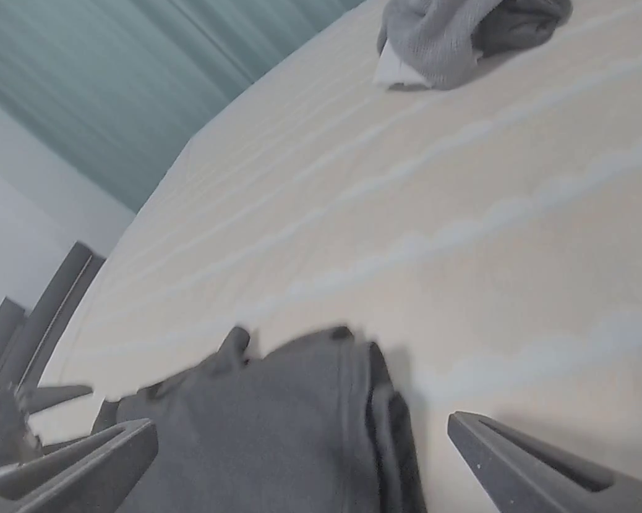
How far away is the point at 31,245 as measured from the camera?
1865mm

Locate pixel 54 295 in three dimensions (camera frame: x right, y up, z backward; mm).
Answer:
(-1868, -266, -1798)

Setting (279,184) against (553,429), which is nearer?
(553,429)

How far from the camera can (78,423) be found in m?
0.348

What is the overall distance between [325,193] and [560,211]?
0.183 meters

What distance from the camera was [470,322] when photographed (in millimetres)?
133

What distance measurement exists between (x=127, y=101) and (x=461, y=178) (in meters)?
2.053

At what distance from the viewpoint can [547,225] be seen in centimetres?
13.4

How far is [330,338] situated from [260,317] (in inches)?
3.43

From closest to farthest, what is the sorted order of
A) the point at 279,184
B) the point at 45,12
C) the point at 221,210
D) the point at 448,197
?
the point at 448,197, the point at 279,184, the point at 221,210, the point at 45,12

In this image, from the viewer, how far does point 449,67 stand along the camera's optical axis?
226 millimetres

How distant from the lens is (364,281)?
7.36 inches

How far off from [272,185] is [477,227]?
0.848 feet

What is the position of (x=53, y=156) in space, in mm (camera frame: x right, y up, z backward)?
(-2043, 789, -1920)

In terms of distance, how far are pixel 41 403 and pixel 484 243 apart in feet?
1.218

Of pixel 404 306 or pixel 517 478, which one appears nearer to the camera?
pixel 517 478

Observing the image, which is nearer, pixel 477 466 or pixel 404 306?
pixel 477 466

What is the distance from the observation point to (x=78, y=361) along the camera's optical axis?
0.510 m

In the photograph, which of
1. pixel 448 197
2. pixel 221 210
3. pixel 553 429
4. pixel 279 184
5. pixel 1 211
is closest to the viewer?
pixel 553 429

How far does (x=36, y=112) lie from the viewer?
1649 mm

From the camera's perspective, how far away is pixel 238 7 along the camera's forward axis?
1174mm

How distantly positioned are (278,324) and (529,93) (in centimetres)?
23.6

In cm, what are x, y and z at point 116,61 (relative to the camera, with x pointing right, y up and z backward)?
(-109.8, 108.3, -138.4)
